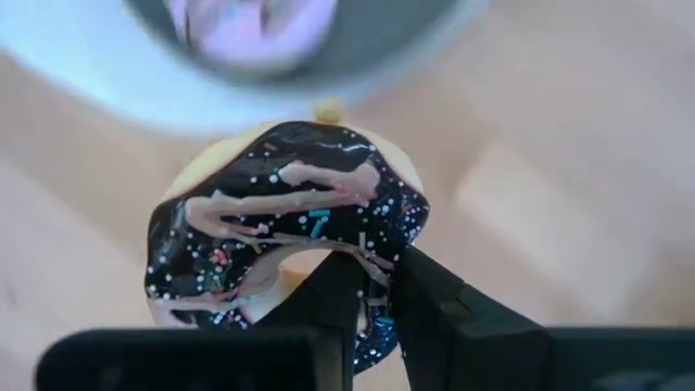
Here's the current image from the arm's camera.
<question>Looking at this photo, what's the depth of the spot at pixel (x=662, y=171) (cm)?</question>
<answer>18.4</answer>
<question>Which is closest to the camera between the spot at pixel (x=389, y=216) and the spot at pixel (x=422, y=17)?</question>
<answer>spot at pixel (x=389, y=216)</answer>
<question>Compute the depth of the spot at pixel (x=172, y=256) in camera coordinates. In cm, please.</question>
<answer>9.3</answer>
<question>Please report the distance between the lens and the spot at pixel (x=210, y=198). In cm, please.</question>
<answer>9.0</answer>
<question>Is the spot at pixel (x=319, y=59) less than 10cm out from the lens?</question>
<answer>no</answer>
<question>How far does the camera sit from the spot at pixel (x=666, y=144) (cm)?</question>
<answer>18.3</answer>
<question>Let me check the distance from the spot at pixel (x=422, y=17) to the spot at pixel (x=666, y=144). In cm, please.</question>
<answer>14.4</answer>
